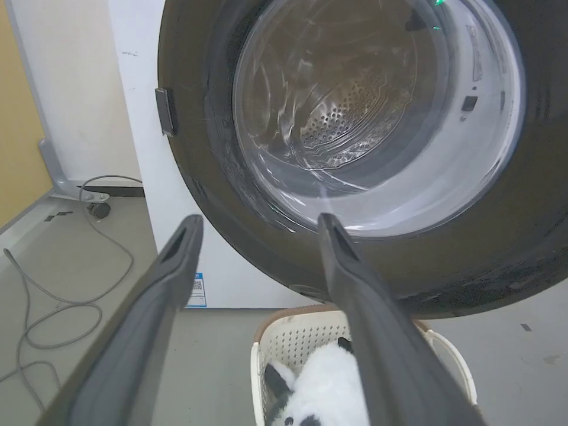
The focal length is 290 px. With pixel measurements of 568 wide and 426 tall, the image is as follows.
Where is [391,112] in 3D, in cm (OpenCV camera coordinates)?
(17.0, -16.0, 46.7)

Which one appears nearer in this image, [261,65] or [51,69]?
[261,65]

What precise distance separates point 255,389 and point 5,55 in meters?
1.047

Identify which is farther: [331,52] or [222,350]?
[222,350]

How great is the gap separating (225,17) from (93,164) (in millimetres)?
906

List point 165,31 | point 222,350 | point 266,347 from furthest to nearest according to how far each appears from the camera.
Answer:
point 222,350
point 266,347
point 165,31

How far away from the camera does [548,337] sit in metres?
0.675

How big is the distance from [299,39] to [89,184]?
3.249 feet

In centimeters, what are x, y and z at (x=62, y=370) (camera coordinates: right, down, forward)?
(-43.9, 31.4, 53.7)

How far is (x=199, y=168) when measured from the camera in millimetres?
406

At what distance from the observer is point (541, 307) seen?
74.8 centimetres

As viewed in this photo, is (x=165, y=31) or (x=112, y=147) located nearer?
(x=165, y=31)

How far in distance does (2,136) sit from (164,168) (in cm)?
67.7

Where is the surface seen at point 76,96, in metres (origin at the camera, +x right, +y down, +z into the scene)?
(-0.664, -0.371, 0.857)

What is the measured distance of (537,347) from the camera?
2.151 ft

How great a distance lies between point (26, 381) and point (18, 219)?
0.522m

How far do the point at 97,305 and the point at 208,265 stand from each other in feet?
1.116

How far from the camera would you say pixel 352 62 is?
1.387ft

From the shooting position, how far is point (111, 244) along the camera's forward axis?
85.1 centimetres

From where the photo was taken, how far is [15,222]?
2.617 ft

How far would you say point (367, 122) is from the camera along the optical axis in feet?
1.562

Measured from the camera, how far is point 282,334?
52.3cm

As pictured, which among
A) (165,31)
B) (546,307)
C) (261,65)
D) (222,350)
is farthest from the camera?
(546,307)
